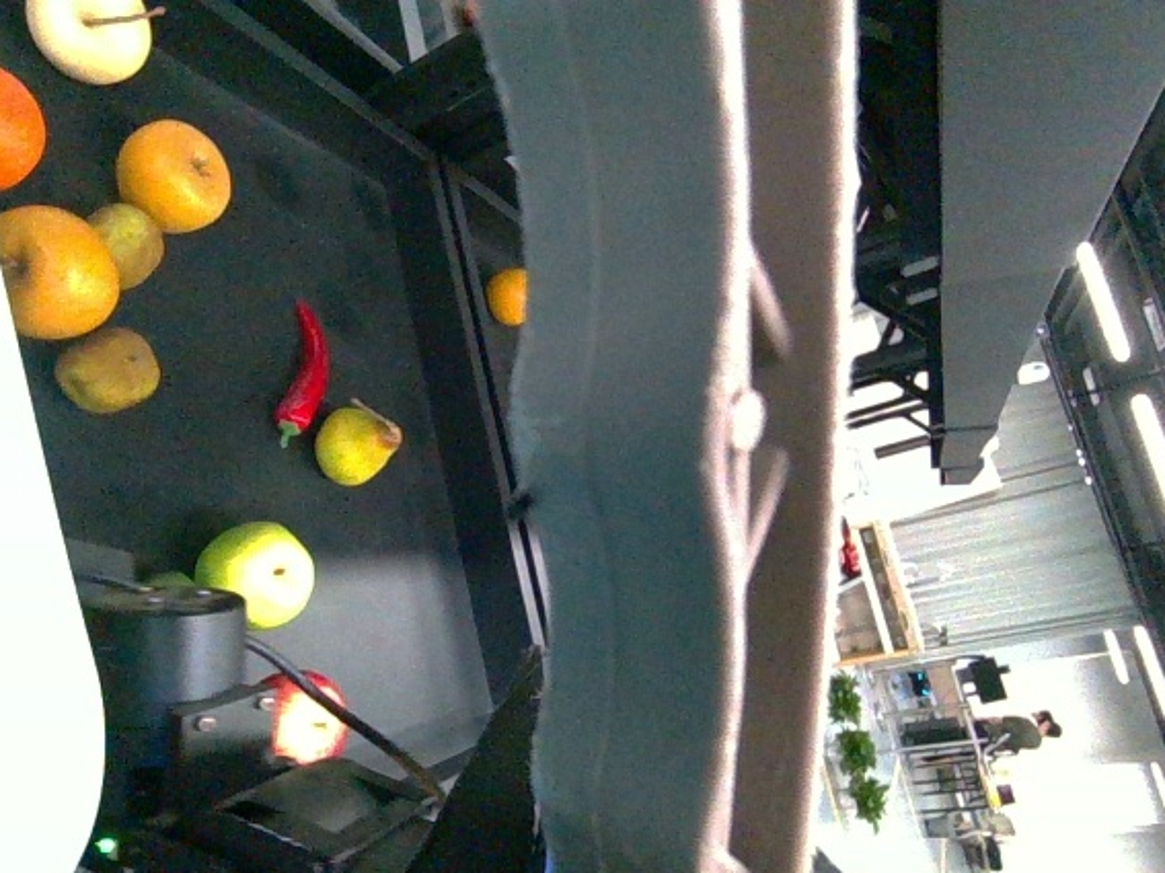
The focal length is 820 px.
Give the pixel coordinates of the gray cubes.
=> This photo doesn't show any gray cubes.
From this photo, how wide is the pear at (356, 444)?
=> 6.8 cm
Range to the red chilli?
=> 74.1 cm
